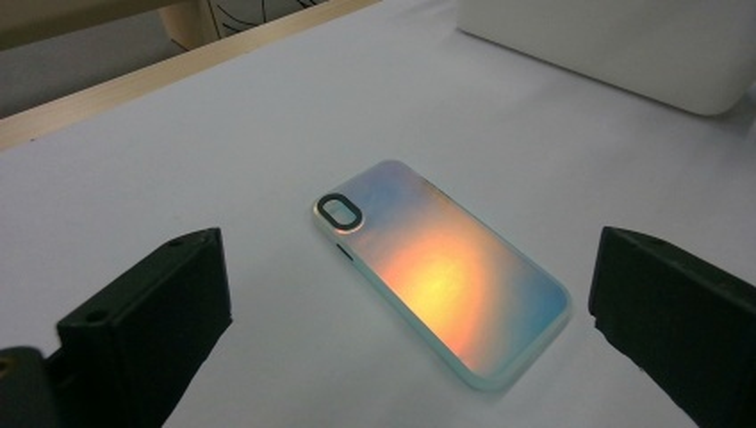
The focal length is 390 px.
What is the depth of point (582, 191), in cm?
26.5
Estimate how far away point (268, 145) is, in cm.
29.8
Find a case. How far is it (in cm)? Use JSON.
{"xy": [441, 271], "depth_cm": 21.8}
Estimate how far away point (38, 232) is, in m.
0.236
